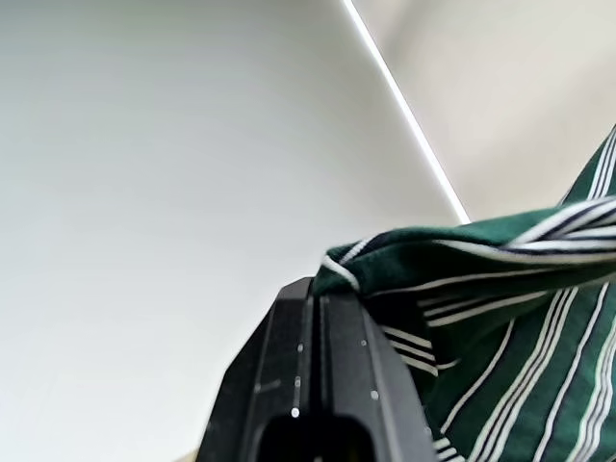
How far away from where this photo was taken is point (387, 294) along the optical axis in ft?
0.260

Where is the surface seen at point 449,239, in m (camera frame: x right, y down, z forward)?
(0.035, -0.003, 0.074)

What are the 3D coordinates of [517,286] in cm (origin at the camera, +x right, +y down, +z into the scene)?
(5.8, 1.0, 8.3)

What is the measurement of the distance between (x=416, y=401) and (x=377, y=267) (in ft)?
0.104

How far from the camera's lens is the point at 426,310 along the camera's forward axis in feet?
0.280

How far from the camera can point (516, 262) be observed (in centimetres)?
7.7

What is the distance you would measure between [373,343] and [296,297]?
0.075ft

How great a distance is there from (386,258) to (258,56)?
993mm

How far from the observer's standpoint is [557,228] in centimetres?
8.0

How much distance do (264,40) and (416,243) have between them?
3.410ft

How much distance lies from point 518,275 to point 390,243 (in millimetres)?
37

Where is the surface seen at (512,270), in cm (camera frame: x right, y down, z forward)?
(5.4, 0.6, 7.9)

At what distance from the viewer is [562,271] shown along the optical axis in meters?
0.080

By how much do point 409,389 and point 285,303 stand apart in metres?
0.034

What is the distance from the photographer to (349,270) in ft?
0.250

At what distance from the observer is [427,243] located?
7.4 centimetres

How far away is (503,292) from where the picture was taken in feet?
0.277

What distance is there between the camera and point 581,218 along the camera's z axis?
0.081 meters
